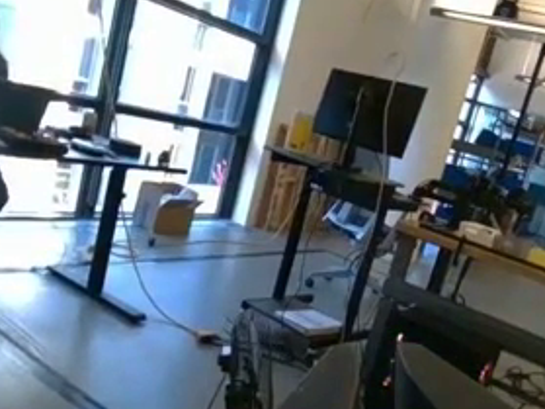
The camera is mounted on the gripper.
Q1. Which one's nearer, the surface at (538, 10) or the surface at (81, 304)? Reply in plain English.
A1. The surface at (81, 304).

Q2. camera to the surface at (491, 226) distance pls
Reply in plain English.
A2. It's about 3.22 m away.

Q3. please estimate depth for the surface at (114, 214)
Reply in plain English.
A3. The depth is 3.25 m.

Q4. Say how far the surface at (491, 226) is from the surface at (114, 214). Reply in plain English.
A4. I'd say 1.93 m.

